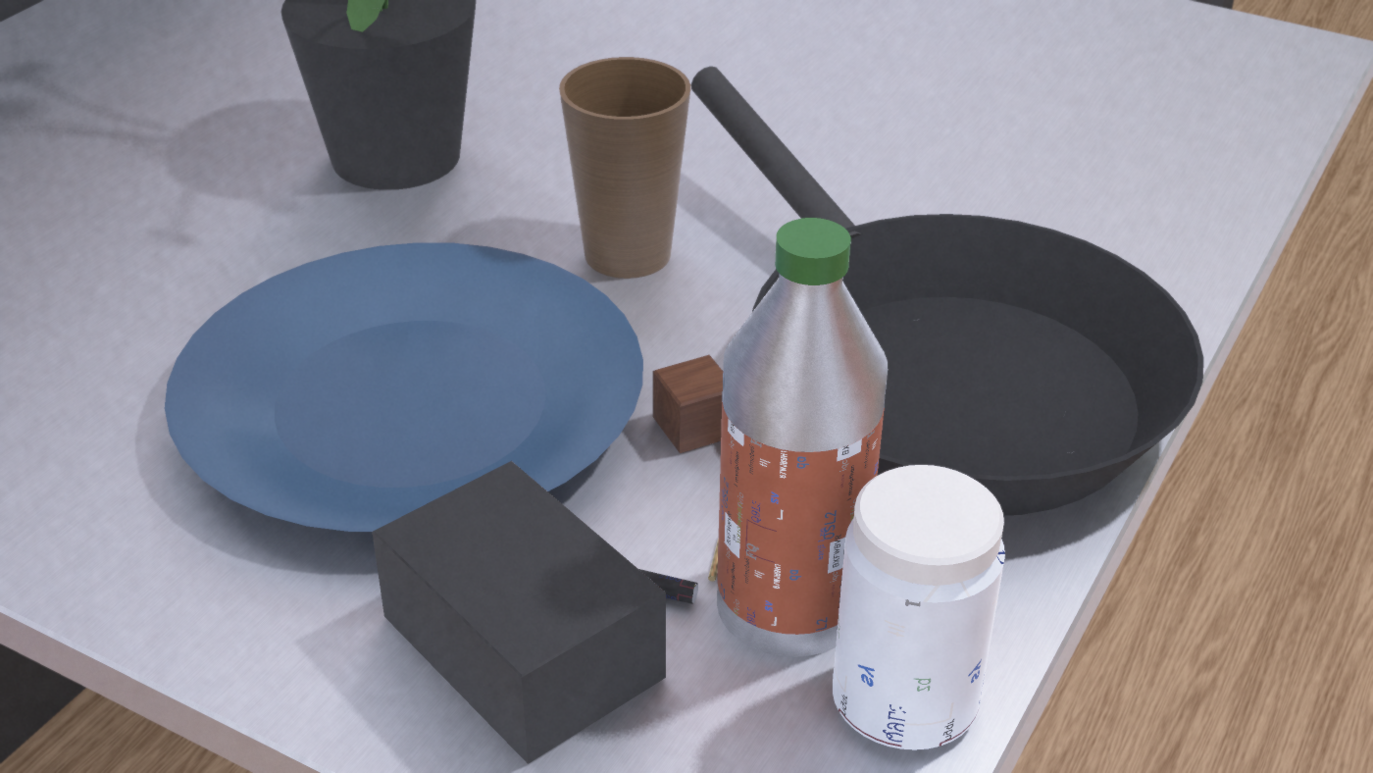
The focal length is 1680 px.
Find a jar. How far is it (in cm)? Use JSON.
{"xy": [917, 606], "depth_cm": 67.4}
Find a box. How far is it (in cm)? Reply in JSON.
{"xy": [522, 608], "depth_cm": 72.2}
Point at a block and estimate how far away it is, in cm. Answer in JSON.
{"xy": [688, 402], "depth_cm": 87.2}
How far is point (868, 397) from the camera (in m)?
0.697
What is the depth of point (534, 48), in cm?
126.0
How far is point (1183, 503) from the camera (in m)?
1.846
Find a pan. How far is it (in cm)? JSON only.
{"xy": [997, 337], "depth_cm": 96.9}
